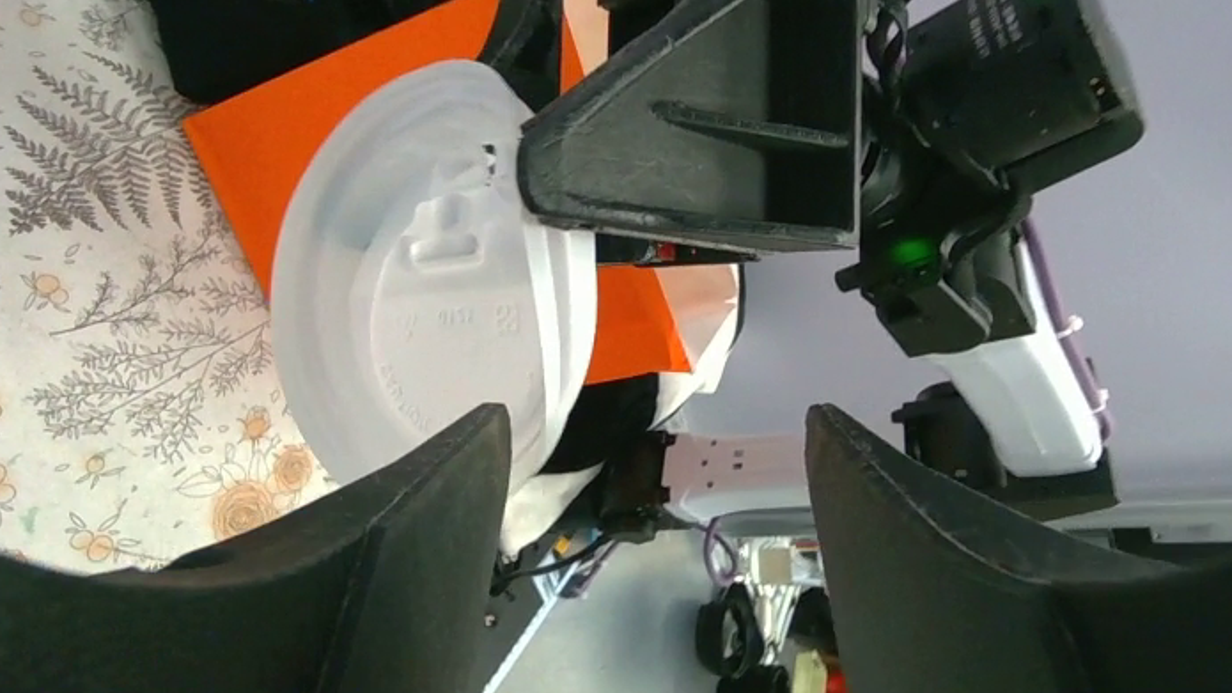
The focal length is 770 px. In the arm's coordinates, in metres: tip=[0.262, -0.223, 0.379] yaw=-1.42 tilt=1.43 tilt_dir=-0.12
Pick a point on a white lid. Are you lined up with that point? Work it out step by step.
White lid: pixel (431, 288)
Spot straight below the gripper: left of the image
Gap right in the image ≈ -0.015 m (measured in the arm's xy plane; from this camera angle, the point appears right of the landing spot)
Gap up in the image ≈ 0.030 m
Image right, in the arm's axes = (cos(yaw), sin(yaw)) = (cos(-1.42), sin(-1.42)) = (0.150, -0.989)
Image up, in the arm's axes = (-sin(yaw), cos(yaw)) = (0.989, 0.150)
Move = gap right · image right + gap up · image up = -0.015 · (0.150, -0.989) + 0.030 · (0.989, 0.150) = (0.027, 0.019) m
Goal = tip + move = (0.262, -0.223) + (0.027, 0.019) = (0.289, -0.204) m
Distance to move = √(0.027² + 0.019²) = 0.033 m
Lined up (within 0.02 m)? 0.033 ≥ 0.02, so no
